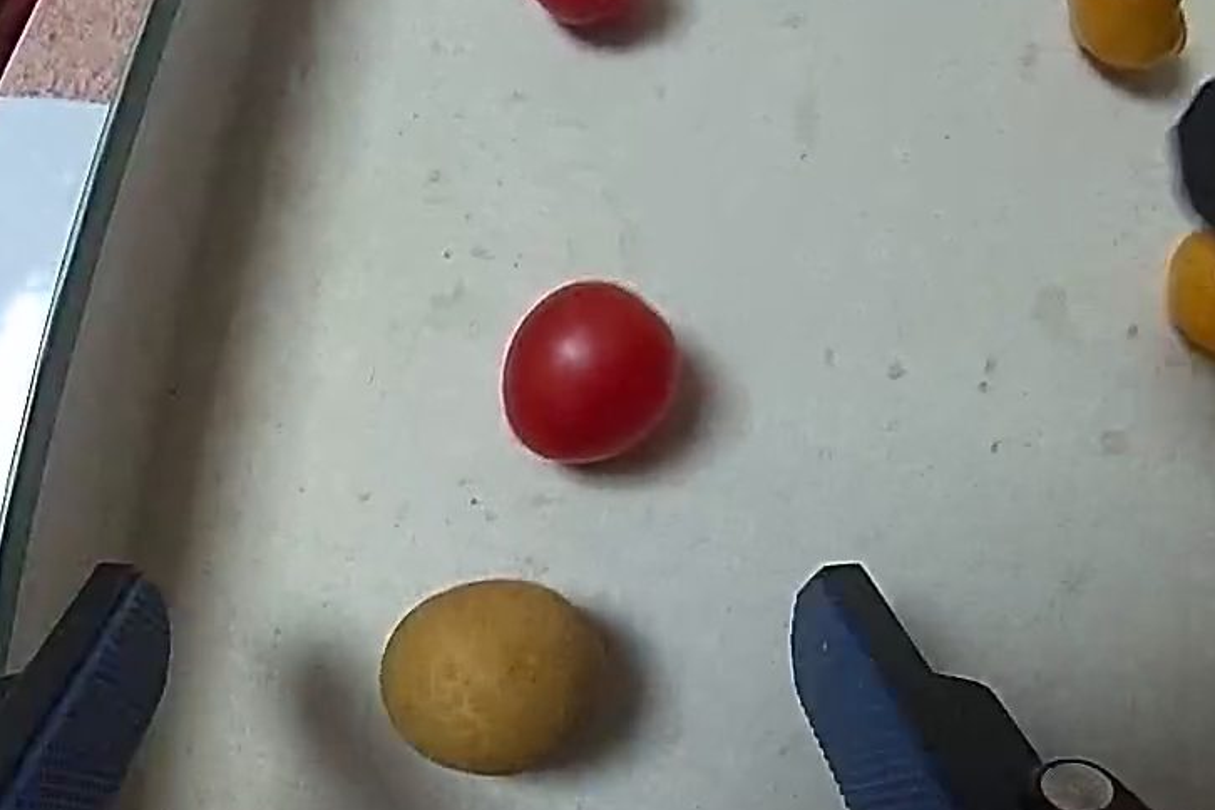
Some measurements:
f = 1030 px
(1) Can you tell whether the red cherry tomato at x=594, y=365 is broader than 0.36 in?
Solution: Yes.
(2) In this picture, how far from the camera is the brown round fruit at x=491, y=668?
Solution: Depth: 4 in.
